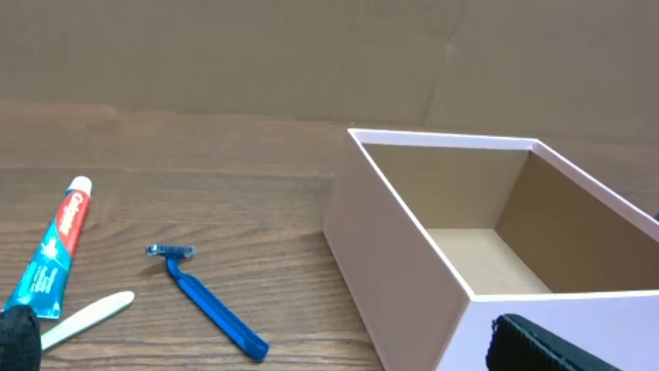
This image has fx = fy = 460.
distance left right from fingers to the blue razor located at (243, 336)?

Around 1.6 cm left.

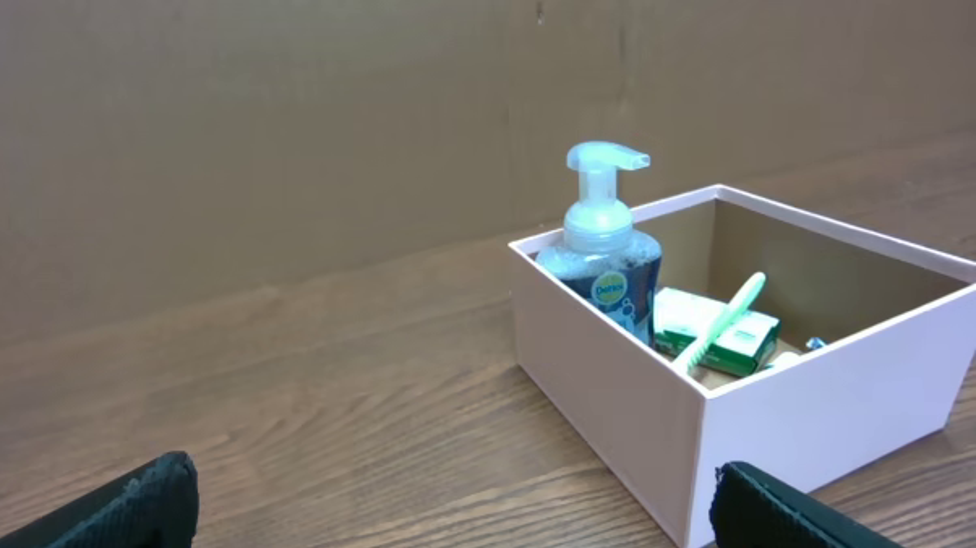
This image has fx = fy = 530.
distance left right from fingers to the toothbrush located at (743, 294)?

Around 20.5 cm right.

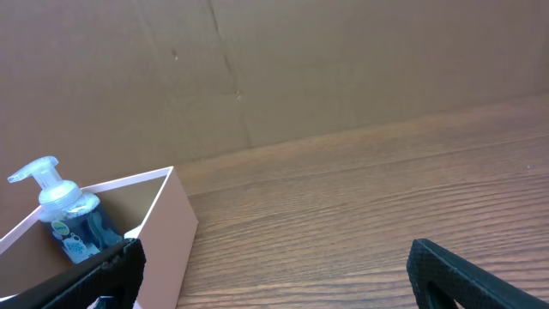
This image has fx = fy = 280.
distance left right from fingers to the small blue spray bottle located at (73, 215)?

Around 25.4 cm left.

